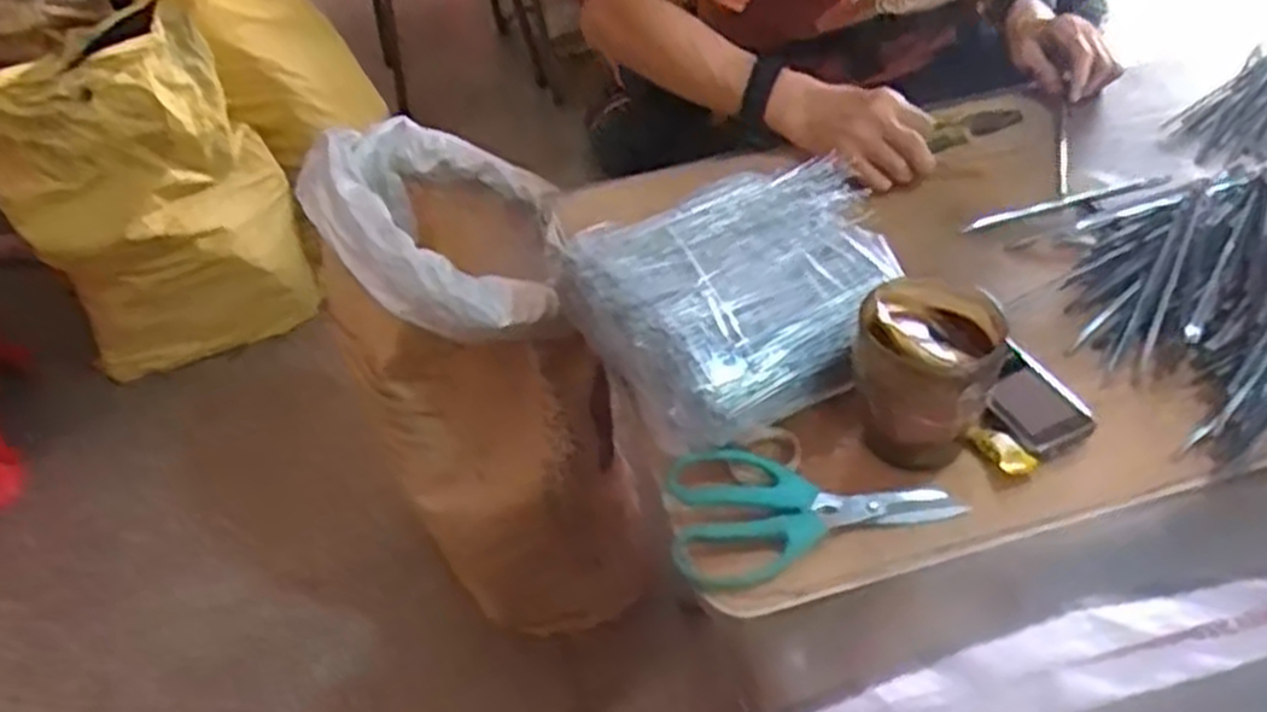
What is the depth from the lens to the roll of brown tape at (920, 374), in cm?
63.0
